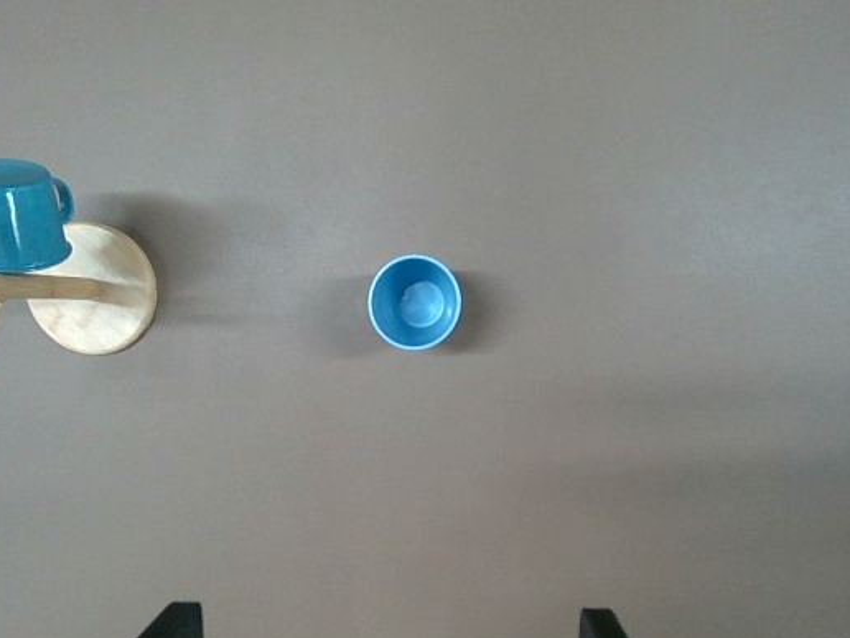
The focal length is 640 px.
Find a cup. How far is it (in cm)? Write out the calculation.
Position in the image: (17, 206)
Edge pixels: (16, 160), (16, 272)
Size in pixels = 272 − 160 = 112 px
Real size ≈ 8.8 cm
Distance from the camera = focal length × real size / size in pixels = 640 × 8.8 / 112 = 50.3 cm
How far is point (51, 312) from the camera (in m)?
0.636
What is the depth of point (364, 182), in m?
0.622
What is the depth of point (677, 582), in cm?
67.8
